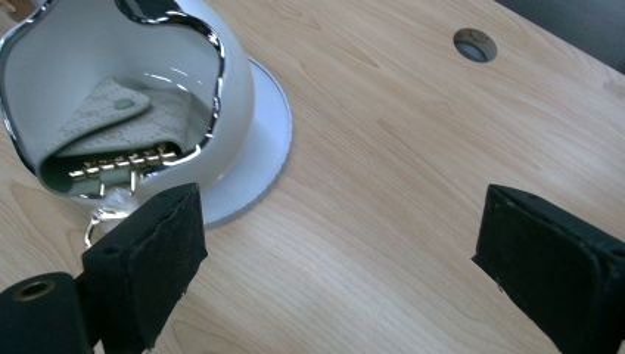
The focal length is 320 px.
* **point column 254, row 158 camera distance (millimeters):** 242
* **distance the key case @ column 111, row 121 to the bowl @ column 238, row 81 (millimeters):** 66
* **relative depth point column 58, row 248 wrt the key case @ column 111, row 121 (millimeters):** 55
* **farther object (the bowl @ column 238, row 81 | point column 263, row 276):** point column 263, row 276
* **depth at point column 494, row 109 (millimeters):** 304
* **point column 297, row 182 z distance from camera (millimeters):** 252
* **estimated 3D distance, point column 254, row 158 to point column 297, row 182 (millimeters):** 38
